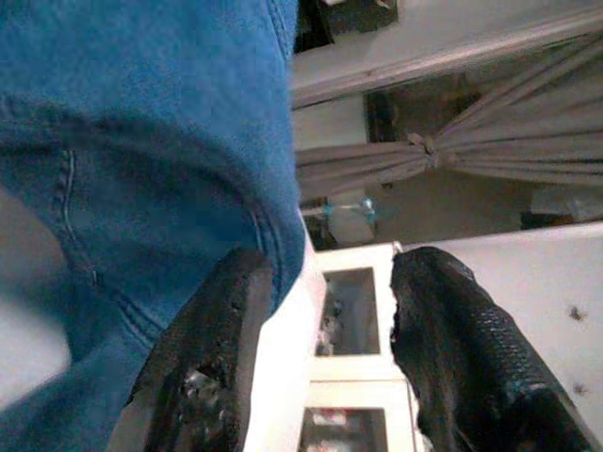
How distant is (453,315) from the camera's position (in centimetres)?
7.0

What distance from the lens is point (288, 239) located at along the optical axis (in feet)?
0.39

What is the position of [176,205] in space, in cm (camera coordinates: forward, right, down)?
(12.1, -4.0, -0.6)

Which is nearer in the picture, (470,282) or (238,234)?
(470,282)

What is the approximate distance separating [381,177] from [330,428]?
85.5 cm

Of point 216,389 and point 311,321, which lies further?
point 311,321

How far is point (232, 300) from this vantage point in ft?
0.24

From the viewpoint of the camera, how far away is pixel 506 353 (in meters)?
0.06

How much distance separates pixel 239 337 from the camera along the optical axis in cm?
6.8

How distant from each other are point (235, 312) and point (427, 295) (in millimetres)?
40

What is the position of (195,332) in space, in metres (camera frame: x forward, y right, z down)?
(0.066, -0.018, 0.019)

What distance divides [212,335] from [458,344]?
0.04m

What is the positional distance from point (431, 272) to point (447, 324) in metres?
0.01

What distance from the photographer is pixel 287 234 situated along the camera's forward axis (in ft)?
0.38

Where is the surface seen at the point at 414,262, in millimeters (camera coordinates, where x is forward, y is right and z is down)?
(93, 27, 10)

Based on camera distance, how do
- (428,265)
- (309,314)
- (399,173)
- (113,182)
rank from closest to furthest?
1. (428,265)
2. (113,182)
3. (309,314)
4. (399,173)

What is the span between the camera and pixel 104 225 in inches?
5.40

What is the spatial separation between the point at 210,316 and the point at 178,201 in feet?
0.20

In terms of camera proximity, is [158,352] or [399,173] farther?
[399,173]

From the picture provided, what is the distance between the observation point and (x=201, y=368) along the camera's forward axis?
6.0 centimetres

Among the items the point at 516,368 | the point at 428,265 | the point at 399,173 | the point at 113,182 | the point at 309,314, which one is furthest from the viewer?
the point at 399,173

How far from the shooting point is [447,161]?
1355 millimetres

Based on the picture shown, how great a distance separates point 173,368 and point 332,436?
3.640 ft
